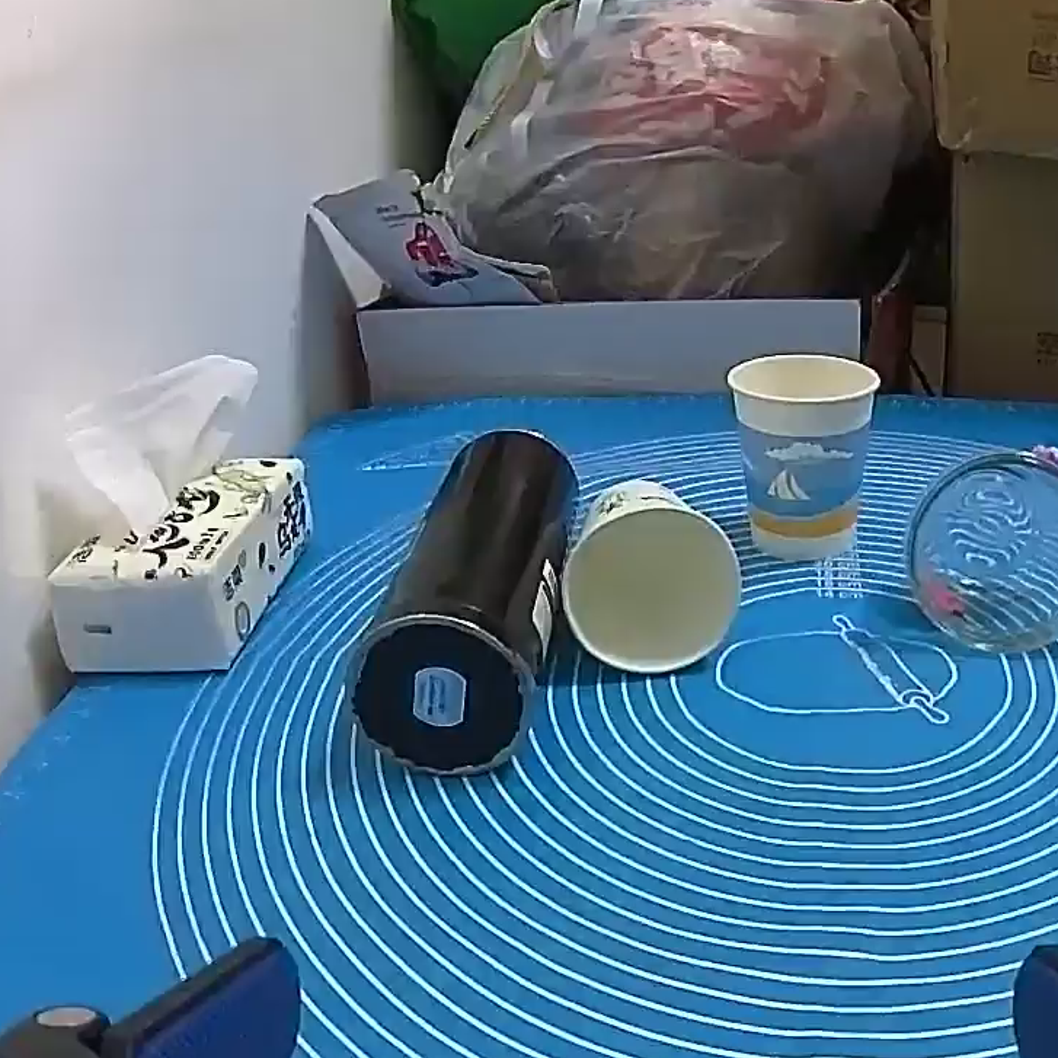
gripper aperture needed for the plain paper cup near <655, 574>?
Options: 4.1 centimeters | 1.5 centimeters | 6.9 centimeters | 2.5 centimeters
6.9 centimeters
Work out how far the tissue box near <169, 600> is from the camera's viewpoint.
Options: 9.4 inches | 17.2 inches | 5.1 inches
17.2 inches
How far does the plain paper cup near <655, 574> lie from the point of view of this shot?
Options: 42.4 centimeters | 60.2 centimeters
42.4 centimeters
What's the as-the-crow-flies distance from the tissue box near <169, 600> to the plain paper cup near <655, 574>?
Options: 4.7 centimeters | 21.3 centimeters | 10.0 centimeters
21.3 centimeters
